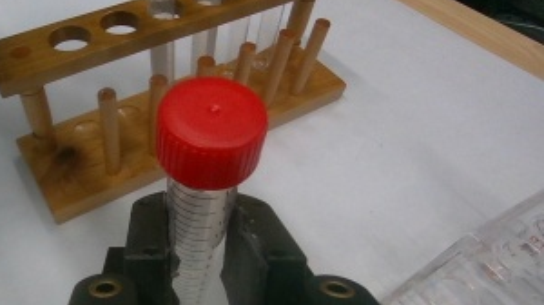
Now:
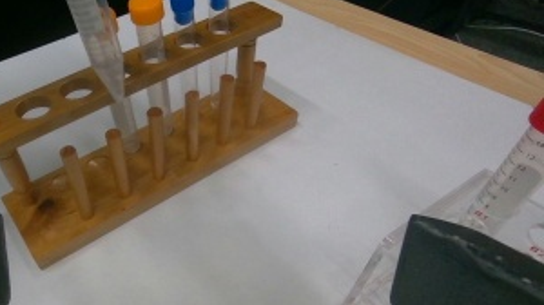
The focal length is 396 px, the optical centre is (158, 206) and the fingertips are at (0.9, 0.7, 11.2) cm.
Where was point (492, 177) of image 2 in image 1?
out of view
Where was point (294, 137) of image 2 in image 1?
[338, 110]
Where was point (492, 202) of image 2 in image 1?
out of view
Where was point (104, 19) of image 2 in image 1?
out of view
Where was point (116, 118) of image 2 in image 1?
[155, 65]
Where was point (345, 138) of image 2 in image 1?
[392, 119]
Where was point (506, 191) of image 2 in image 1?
out of view
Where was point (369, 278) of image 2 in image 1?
[429, 275]
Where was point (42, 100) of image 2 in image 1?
[79, 31]
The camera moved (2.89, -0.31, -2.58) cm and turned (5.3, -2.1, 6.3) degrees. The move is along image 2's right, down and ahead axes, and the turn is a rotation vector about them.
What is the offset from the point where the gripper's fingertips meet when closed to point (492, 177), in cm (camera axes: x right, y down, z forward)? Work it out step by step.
In image 1: out of view, so can't triangulate
Estimated depth ≈ 18.2 cm
Right of the camera ≈ 15.5 cm
Down from the camera ≈ -1.4 cm
From the fingertips = (right, down, depth) − fingertips = (15.5, -1.4, 18.2) − (0.9, 0.7, 11.2) = (14.6, -2.1, 7.0) cm
Is that point where the fingertips would close? no
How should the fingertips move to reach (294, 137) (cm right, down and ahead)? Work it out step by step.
In image 1: (338, 110)
Lens distortion: small
Without the rotation = (338, 110) rotated by (-5.3, 2.1, -6.3) degrees = (342, 127)
Parallax in x = 342 − 294 = 48 px
Pixels from centre = 342 − 158 = 184 px
Depth = (focal length × move right − pixels from centre × move ahead) / parallax = (396 × 2.89 − 184 × (-2.58)) / 48 = (1144.44 − (-474.72)) / 48 = 1619.16 / 48 = 33.7 cm
Right of the camera = (x − centre x) × depth / focal length = (294 − 158) × 33.7 / 396 = 11.6 cm
Down from the camera = (y − centre y) × depth / focal length = (137 − 206) × 33.7 / 396 = -5.9 cm
From the fingertips = (right, down, depth) − fingertips = (11.6, -5.9, 33.7) − (0.9, 0.7, 11.2) = (10.7, -6.6, 22.5) cm
Is that point where the fingertips would close? no
